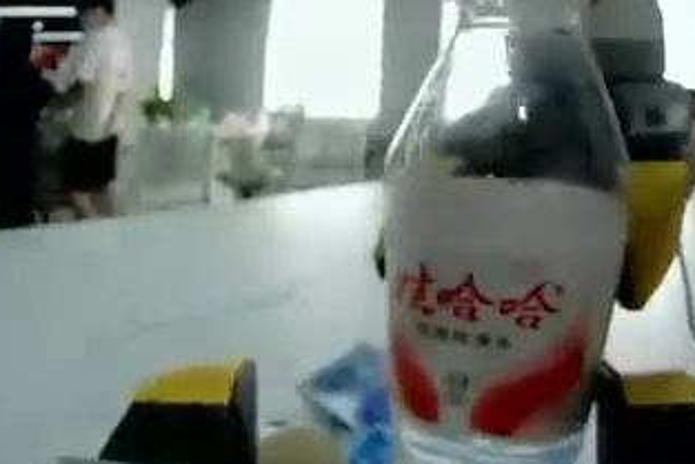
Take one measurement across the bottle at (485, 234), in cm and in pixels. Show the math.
Actual span: about 4.8 cm
Endpoints: (385, 234), (625, 234)
Span in pixels = 625 - 385 = 240 px
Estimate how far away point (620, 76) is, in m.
0.190
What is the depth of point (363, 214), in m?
1.126
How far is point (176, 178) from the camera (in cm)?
211.0
